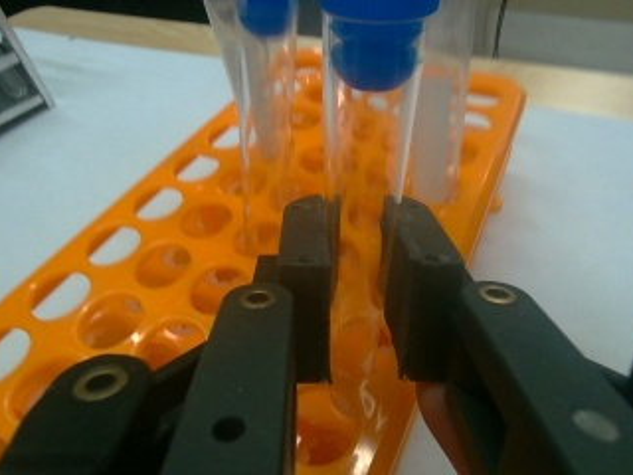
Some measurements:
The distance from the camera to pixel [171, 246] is 0.143m.
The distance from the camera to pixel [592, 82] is 0.317m.
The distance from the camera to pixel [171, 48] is 0.426m.
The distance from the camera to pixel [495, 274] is 0.183m.
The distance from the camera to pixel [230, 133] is 0.188m.
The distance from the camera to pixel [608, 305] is 0.169m.
